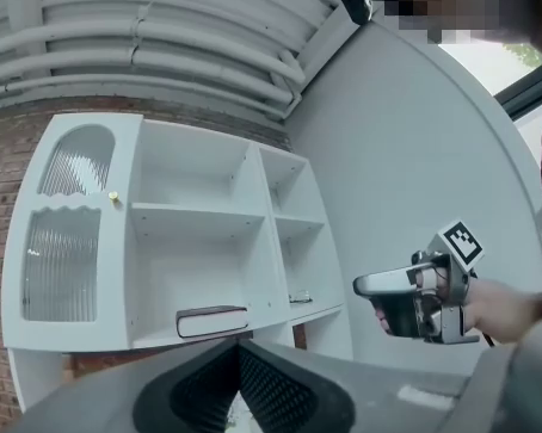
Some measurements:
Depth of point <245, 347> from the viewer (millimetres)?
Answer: The camera is 85 millimetres from point <245, 347>.
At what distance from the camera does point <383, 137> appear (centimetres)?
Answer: Its depth is about 84.9 centimetres.
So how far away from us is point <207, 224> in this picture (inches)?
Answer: About 20.9 inches from the camera.
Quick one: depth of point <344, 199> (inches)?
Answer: It's 39.5 inches away.
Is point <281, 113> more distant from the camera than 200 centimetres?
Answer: No
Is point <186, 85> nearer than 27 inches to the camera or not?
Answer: No
